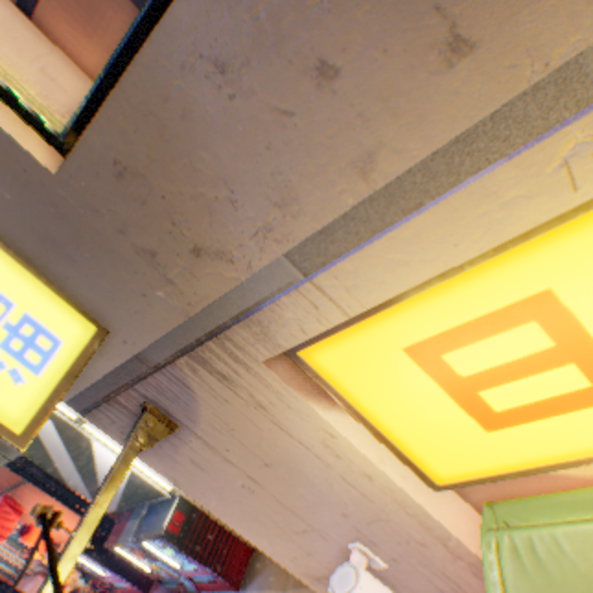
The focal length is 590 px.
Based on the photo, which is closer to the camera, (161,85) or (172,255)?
(161,85)

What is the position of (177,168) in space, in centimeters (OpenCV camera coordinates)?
(-50, -51, 248)

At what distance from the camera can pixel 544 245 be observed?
2.38 metres

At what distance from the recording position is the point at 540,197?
7.00ft

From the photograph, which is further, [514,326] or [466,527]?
[466,527]

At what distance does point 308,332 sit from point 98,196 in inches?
46.0

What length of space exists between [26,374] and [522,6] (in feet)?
8.46

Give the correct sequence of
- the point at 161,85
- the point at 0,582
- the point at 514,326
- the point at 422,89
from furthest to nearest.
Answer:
the point at 0,582 > the point at 514,326 > the point at 161,85 > the point at 422,89

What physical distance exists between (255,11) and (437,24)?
22.1 inches

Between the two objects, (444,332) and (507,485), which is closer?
(444,332)

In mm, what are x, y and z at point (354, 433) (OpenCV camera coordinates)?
(326, 813, 3412)

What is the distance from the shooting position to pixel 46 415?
9.49 ft

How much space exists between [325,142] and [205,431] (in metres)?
2.23

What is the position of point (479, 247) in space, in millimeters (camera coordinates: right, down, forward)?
(663, -162, 2317)

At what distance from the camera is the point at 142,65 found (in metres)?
2.23

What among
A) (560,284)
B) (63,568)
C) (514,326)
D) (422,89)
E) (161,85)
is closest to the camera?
(422,89)

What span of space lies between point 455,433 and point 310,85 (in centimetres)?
201

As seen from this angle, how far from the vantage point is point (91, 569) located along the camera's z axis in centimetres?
1326

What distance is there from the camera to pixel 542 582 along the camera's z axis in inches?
133

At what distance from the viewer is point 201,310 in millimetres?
3002

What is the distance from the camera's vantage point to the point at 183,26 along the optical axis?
210cm

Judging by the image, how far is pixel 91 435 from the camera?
32.5 ft

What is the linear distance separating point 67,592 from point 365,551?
1311 centimetres
